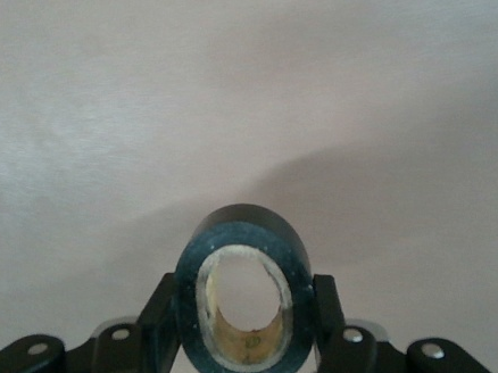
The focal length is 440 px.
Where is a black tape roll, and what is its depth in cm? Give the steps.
Pixel: (242, 361)
Opposite edges: (176, 299), (312, 295)
Size in the image = √((312 - 176)² + (299 - 295)²) = 136 px
Actual size ≈ 4.3 cm
Depth = focal length · actual size / size in the image = 440 · 4.3 / 136 = 13.9 cm
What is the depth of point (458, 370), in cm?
10.0
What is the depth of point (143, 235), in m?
0.211
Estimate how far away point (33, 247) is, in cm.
21.0
